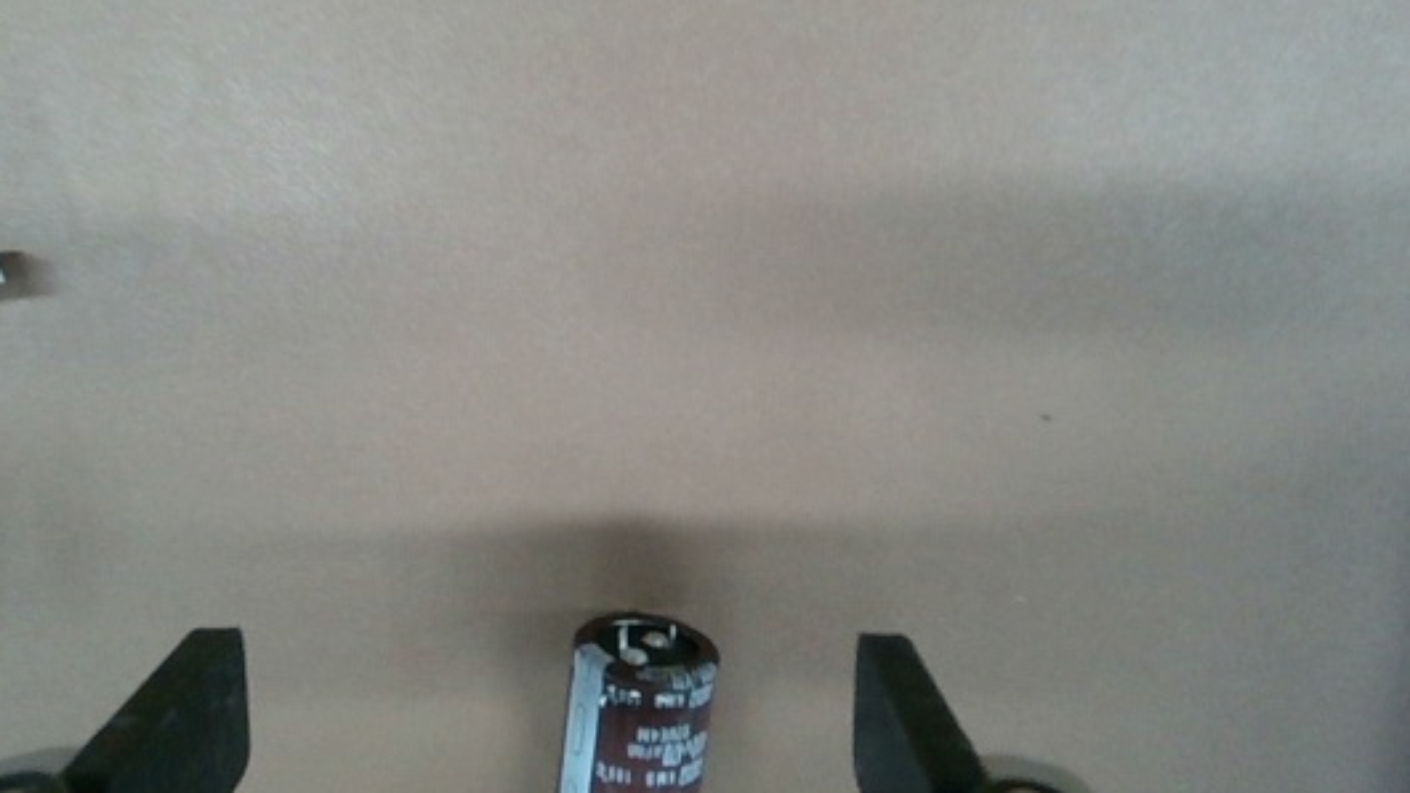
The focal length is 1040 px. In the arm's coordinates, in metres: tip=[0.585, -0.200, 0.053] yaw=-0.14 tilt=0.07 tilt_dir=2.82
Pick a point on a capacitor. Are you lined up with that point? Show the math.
Capacitor: at (645, 671)
Spot straight below the gripper: (587, 558)
Offset right in the image ≈ 0.013 m
Offset up in the image ≈ -0.015 m
Image right, in the arm's axes = (cos(yaw), sin(yaw)) = (cos(-0.14), sin(-0.14)) = (0.990, -0.140)
Image up, in the arm's axes = (-sin(yaw), cos(yaw)) = (0.140, 0.990)
Move = offset right · image right + offset up · image up = 0.013 · (0.990, -0.140) + (-0.015) · (0.140, 0.990) = (0.011, -0.017) m
Goal = tip + move = (0.585, -0.200) + (0.011, -0.017) = (0.596, -0.217) m
Length of the move = √(0.011² + (-0.017)²) = 0.02025 m
Lined up (within 0.02 m)? 0.02025 ≥ 0.02, so no
